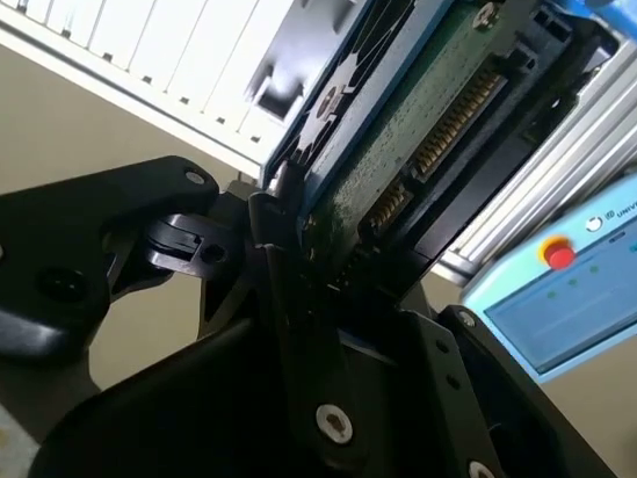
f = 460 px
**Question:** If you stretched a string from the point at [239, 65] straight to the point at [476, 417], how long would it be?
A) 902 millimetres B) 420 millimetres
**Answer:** B)

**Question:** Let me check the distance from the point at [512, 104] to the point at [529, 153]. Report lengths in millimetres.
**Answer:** 10 millimetres

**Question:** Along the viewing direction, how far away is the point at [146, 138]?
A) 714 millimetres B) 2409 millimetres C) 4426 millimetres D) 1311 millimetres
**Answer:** D)

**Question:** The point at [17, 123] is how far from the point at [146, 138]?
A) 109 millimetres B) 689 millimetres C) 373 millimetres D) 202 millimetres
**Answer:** C)

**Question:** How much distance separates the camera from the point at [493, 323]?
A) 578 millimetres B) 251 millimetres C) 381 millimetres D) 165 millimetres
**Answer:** A)

